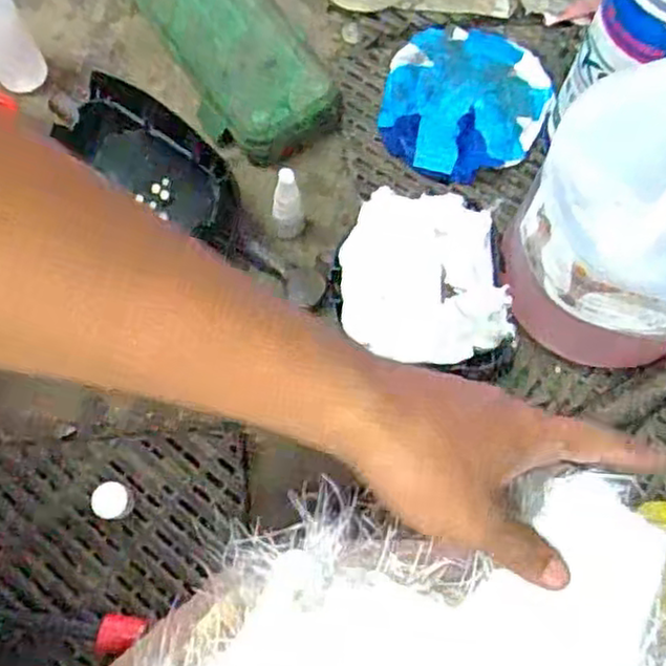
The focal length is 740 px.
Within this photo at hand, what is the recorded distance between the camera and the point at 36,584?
0.53m

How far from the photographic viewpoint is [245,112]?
611 mm

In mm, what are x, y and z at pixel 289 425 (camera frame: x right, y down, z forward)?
(-17, 37, 295)

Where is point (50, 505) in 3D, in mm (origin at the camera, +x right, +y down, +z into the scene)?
(-203, 124, 546)

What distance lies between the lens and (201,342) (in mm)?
271

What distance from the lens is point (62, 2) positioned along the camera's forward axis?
698 mm

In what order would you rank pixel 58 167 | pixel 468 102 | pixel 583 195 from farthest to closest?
pixel 468 102 → pixel 583 195 → pixel 58 167

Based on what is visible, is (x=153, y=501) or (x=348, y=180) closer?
(x=153, y=501)

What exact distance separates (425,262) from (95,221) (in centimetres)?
31.9

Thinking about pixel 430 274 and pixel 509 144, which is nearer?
pixel 430 274

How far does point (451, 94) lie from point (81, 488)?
16.79 inches

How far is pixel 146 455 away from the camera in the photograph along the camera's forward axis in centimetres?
55.1

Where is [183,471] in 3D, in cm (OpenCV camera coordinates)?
(-10.9, 10.1, 54.8)

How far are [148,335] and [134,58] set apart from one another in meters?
0.51

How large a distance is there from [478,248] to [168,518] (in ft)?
0.97

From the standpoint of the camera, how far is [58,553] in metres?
0.54

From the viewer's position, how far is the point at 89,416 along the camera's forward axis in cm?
57.3

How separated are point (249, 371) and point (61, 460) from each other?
333 mm

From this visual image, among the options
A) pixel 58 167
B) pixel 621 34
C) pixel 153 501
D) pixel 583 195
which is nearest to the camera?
pixel 58 167

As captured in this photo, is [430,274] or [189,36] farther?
[189,36]

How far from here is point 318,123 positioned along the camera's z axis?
2.011 feet

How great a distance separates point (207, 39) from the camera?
2.146 ft

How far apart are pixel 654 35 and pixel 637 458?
266 millimetres
